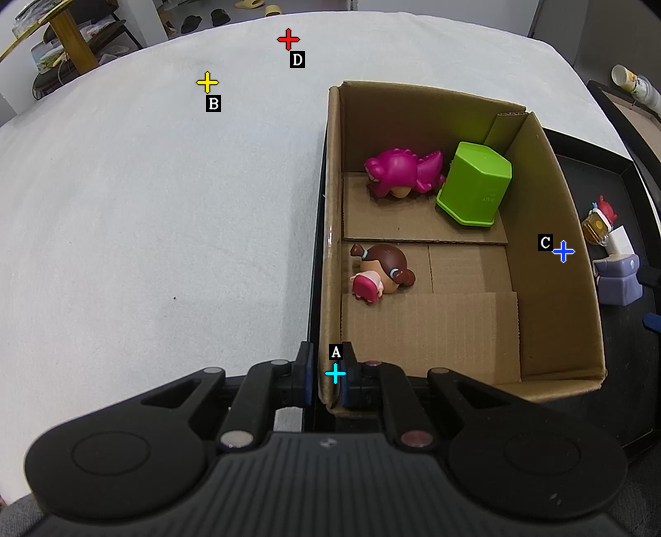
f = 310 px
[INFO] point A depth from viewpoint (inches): 4.6
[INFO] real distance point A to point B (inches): 16.3
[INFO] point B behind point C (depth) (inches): 7.8
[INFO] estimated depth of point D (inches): 14.6
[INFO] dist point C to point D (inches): 18.3
